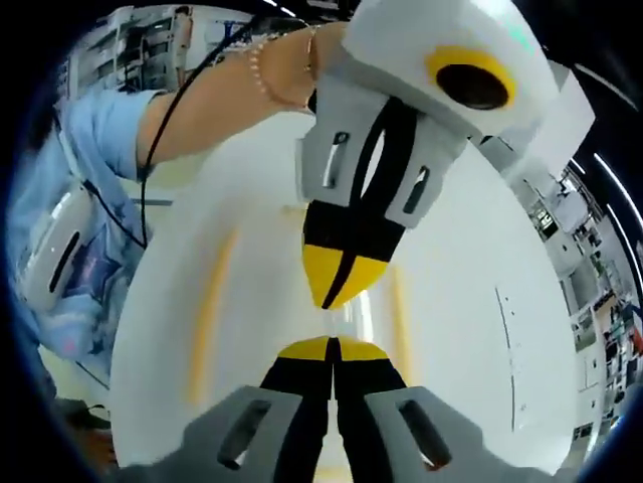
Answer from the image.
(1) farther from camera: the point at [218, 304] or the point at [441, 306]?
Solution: point at [441, 306]
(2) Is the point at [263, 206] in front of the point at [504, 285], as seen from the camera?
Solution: Yes.
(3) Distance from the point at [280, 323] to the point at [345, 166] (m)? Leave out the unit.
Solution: 0.163
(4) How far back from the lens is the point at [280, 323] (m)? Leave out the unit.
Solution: 0.196
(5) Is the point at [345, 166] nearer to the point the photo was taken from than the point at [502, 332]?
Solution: Yes.
